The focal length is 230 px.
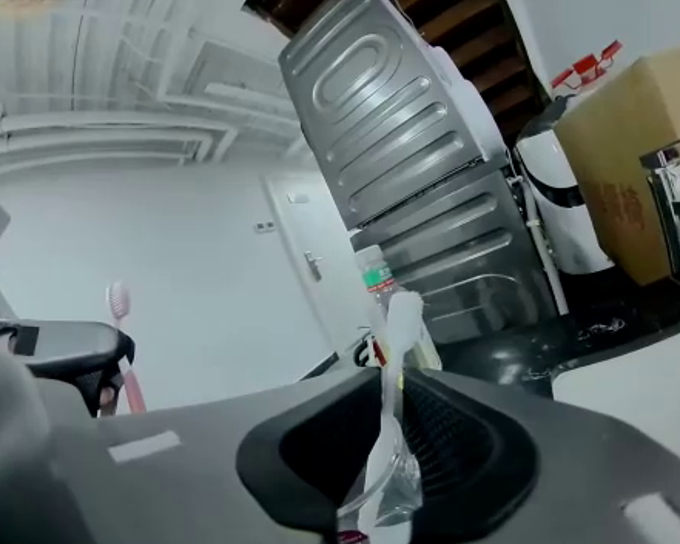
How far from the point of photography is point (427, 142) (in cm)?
51.4

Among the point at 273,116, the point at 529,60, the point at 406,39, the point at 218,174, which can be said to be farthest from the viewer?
the point at 218,174

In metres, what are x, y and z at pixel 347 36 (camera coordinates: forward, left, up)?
(0.555, 0.019, 0.762)

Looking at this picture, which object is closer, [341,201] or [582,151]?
[582,151]

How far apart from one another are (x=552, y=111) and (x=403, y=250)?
3.314 ft

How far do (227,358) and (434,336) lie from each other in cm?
163.3

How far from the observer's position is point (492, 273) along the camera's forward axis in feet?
1.649

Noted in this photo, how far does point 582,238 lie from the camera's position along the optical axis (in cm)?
68.6

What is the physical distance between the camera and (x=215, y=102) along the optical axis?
143.5 centimetres

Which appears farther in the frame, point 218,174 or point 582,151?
point 218,174

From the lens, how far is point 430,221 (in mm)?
573

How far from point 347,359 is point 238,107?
2414 millimetres

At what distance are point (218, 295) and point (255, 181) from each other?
120.5 cm

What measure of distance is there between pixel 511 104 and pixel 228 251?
269.3 centimetres

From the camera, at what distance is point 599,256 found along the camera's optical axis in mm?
632

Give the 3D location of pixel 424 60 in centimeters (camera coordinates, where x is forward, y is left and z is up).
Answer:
(45.1, -19.8, 56.6)

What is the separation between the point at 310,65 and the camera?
0.673 meters

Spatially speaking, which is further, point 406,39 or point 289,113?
point 289,113

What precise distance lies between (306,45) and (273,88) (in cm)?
148.8

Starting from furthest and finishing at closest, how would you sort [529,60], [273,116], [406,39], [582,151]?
1. [273,116]
2. [529,60]
3. [406,39]
4. [582,151]

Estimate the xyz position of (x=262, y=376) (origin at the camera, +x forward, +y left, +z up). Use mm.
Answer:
(1847, 638, -839)

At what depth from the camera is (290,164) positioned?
269.4 centimetres

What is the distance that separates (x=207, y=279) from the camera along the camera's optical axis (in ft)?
5.924
